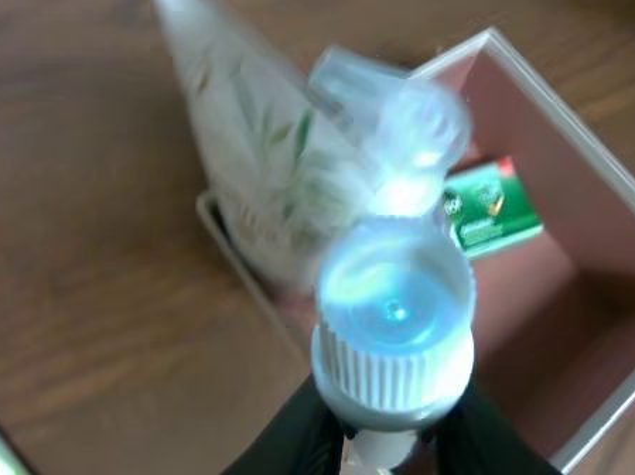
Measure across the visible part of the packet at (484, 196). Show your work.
Physical size ≈ 5.6 cm
Endpoints: (474, 168), (504, 248)
Size in the image = √((504 - 474)² + (248 - 168)²) = 85 px
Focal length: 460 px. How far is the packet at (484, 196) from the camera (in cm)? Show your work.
Distance from the camera = focal length × physical size / size in the image = 460 × 5.6 / 85 = 30.3 cm
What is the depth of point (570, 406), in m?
0.24
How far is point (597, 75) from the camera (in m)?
0.39
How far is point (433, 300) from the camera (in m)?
0.07
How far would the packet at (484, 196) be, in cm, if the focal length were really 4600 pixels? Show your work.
Distance from the camera = focal length × physical size / size in the image = 4600 × 5.6 / 85 = 303.1 cm
